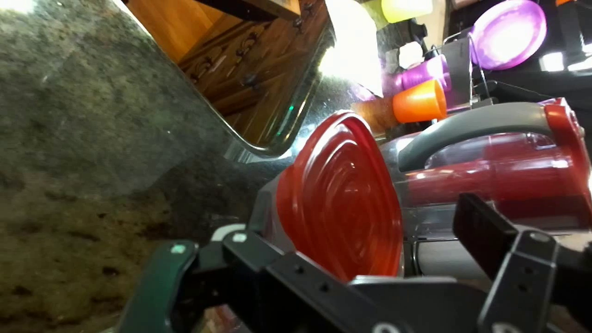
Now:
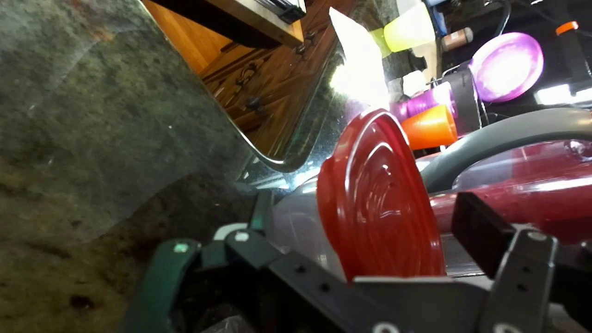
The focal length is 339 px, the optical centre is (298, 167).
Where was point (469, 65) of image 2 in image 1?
[469, 33]
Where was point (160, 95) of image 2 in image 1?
[159, 106]
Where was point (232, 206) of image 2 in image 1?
[223, 192]
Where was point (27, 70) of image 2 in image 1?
[56, 102]
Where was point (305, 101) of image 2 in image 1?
[294, 86]
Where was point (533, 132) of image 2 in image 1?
[491, 124]
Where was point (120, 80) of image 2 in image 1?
[126, 98]
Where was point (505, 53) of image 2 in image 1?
[507, 20]
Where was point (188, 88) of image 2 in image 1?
[183, 95]
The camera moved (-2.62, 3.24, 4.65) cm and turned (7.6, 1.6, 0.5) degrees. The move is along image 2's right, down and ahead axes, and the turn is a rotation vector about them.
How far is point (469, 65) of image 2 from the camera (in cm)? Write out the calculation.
In image 1: (469, 33)
Lens distortion: small
Without the rotation = (469, 33) rotated by (-7.6, -1.6, -0.5) degrees = (450, 83)
Disparity in x = 450 - 469 = -19 px
Pixels from centre = 450 - 298 = 152 px
Depth = (focal length · move right - pixels from centre · move ahead) / disparity = (339 · (-2.62) - 152 · 4.65) / (-19) = (-888.18 - 706.8) / (-19) = -1594.98 / (-19) = 83.9 cm
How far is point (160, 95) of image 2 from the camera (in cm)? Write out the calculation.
In image 1: (159, 106)
Lens distortion: small
Without the rotation = (159, 106) rotated by (-7.6, -1.6, -0.5) degrees = (150, 152)
Disparity in y = 152 - 95 = 57 px
Pixels from centre = 152 - 167 = -15 px
Depth = (focal length · move down - pixels from centre · move ahead) / disparity = (339 · 3.24 - (-15) · 4.65) / 57 = (1098.36 - (-69.75)) / 57 = 1168.11 / 57 = 20.5 cm
